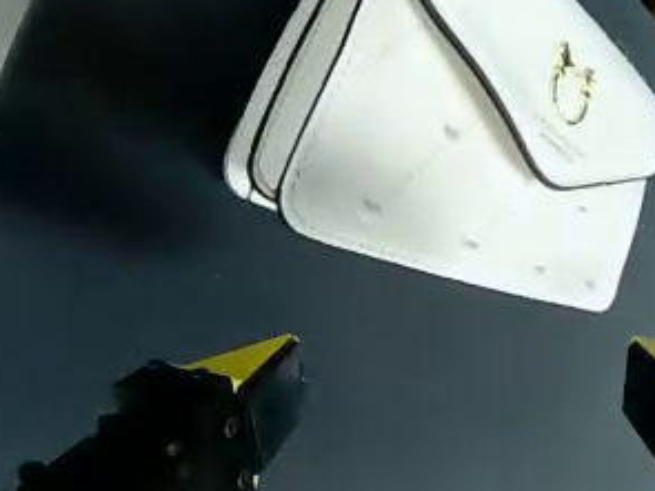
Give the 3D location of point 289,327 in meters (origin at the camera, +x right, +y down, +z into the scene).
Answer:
(-0.018, 0.037, 0.212)

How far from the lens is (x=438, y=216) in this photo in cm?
14.4

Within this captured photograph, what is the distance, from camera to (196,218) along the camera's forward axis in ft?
0.60

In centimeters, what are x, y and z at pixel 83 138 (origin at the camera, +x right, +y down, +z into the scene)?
(-9.5, -3.5, 15.8)

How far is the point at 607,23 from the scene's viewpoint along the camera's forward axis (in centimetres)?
24.4

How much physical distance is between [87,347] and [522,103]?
0.20 m

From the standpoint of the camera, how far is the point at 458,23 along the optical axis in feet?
0.42

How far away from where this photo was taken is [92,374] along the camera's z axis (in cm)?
18.0

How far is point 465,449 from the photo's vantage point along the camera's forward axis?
0.931 feet

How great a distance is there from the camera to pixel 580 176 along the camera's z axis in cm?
16.9

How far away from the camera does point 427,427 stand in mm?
263

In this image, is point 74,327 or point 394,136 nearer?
point 394,136

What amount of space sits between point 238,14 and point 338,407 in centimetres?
18.7

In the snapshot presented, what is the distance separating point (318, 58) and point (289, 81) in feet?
0.03

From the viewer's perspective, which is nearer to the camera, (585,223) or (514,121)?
(514,121)

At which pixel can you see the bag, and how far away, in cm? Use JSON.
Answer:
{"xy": [460, 92], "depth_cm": 13.7}

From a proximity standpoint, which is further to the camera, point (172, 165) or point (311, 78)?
point (172, 165)

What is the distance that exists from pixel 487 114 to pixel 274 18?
94mm
